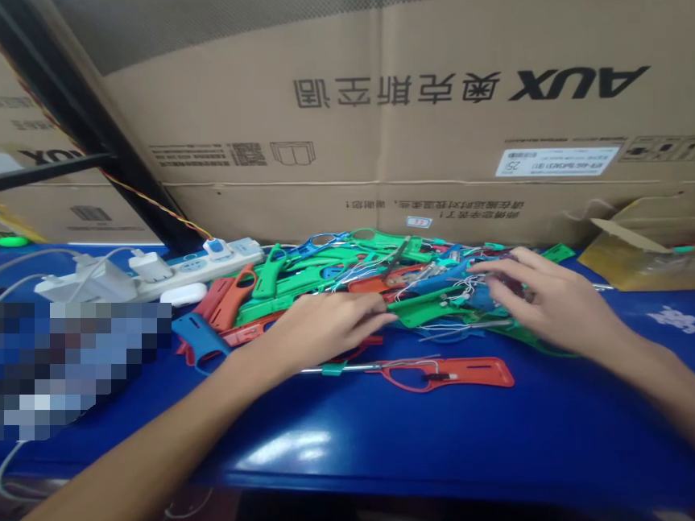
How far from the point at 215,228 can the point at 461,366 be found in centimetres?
50.4

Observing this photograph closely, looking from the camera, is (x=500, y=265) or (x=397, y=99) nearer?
(x=500, y=265)

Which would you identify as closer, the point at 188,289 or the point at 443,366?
the point at 443,366

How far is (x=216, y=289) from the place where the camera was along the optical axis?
1.345 ft

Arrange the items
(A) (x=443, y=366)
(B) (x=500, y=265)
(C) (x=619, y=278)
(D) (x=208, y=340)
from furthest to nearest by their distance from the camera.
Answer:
(C) (x=619, y=278), (D) (x=208, y=340), (A) (x=443, y=366), (B) (x=500, y=265)

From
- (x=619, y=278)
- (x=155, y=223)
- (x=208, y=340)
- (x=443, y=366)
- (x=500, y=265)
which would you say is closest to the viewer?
(x=500, y=265)

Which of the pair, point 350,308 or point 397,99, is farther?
point 397,99

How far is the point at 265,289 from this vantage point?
383 millimetres

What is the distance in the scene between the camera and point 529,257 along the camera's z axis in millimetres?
235

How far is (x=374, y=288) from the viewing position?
36.2cm

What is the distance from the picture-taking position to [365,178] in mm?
387

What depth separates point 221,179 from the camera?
416mm

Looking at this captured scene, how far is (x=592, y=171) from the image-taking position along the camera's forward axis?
332 mm

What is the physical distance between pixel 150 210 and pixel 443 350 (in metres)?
0.534

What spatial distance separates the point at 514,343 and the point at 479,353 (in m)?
0.050

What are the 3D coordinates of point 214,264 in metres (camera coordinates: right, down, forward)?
(-0.217, 0.008, 0.443)

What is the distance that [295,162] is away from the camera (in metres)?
0.374

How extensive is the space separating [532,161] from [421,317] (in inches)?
12.54

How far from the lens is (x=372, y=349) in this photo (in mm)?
306

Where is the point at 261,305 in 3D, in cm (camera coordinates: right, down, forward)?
(-11.9, 8.1, 37.6)

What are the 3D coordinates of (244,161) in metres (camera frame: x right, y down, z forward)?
(-0.151, -0.194, 0.384)

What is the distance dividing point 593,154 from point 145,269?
658 millimetres

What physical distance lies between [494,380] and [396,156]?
37.8 centimetres
